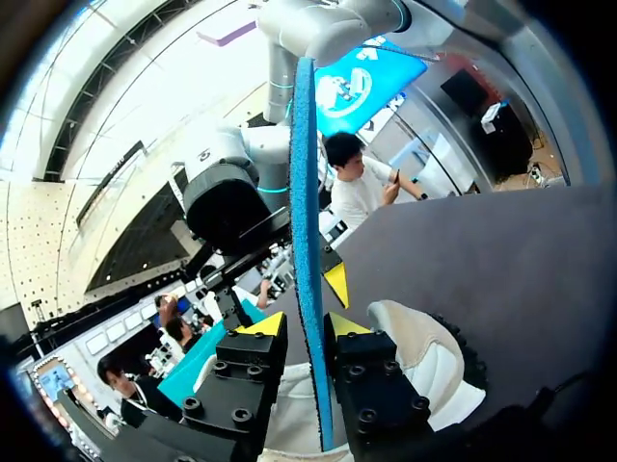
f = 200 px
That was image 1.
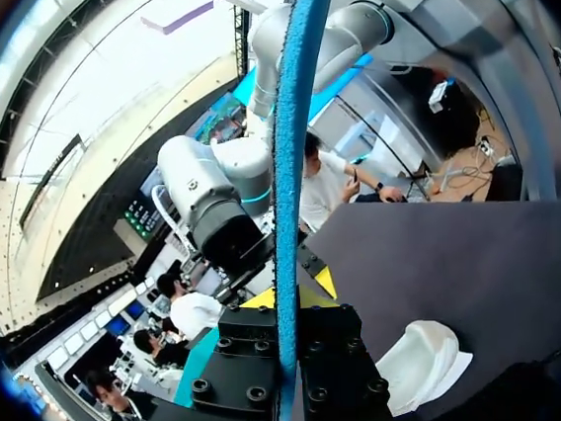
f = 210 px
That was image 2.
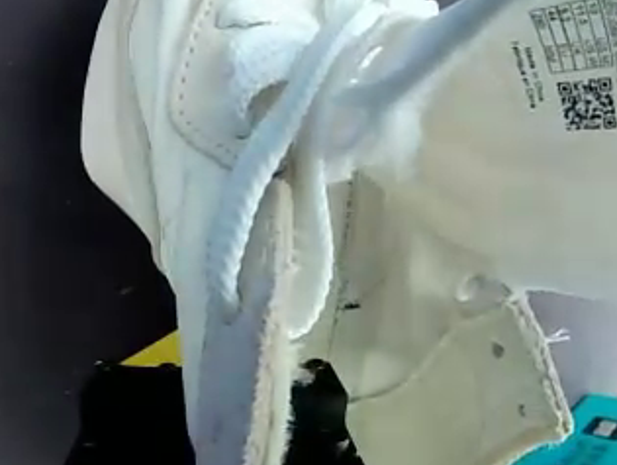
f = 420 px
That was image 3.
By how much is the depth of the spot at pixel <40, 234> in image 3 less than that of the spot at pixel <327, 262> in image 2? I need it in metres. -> 0.57 m.
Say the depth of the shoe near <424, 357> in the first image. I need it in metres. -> 0.08 m.
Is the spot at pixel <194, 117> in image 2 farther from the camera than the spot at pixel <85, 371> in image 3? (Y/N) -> Y.
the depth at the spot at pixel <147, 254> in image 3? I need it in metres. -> 0.16 m.
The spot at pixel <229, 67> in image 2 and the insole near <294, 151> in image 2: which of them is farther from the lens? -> The spot at pixel <229, 67> in image 2.
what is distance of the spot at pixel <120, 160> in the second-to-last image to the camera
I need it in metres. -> 4.35 m.
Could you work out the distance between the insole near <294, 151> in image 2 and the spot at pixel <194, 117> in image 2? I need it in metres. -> 6.84 m.
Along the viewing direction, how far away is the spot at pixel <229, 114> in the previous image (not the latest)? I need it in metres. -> 6.10 m.
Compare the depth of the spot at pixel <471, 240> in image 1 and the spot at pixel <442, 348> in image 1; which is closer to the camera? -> The spot at pixel <442, 348> in image 1.
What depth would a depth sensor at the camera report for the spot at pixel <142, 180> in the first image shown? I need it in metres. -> 4.30 m.
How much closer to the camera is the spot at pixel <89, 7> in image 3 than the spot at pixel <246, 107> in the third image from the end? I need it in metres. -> 4.58 m.
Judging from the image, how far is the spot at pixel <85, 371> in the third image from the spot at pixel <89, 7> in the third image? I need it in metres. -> 0.16 m.
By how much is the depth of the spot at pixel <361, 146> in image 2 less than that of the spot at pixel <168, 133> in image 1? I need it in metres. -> 1.06 m.
